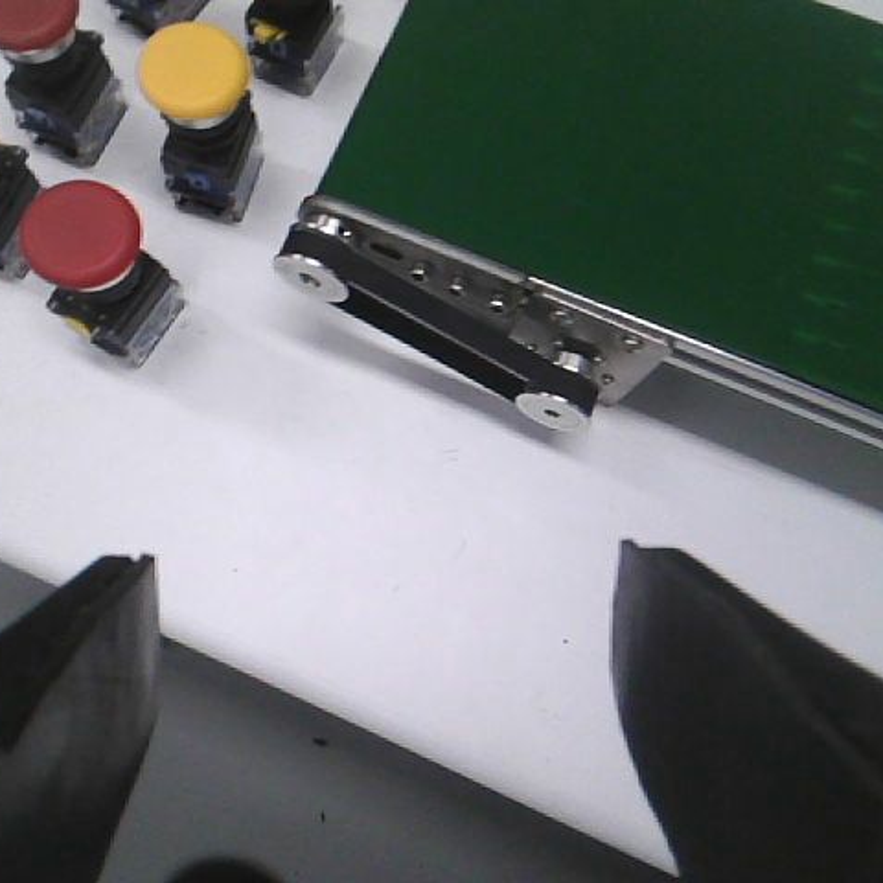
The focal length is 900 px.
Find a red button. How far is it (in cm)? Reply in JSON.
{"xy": [80, 229], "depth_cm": 28.9}
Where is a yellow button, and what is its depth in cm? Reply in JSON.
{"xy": [194, 68], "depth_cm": 31.0}
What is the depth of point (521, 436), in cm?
35.1
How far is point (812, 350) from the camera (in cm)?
29.2
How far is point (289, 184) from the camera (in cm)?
38.2
